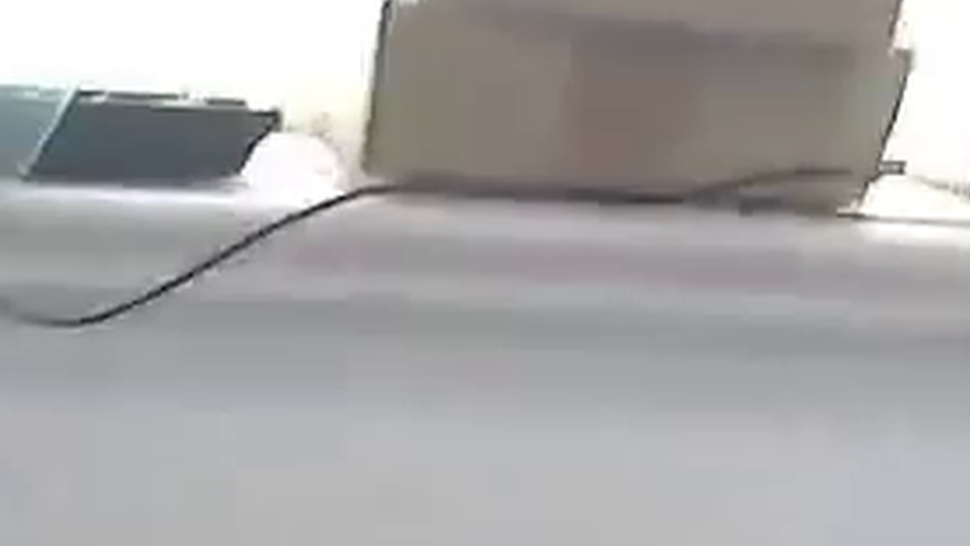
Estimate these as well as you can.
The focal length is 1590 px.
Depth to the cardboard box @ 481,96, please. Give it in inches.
17 inches.

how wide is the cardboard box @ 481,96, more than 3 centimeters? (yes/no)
Yes.

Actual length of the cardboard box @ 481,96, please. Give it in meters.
0.14 meters.

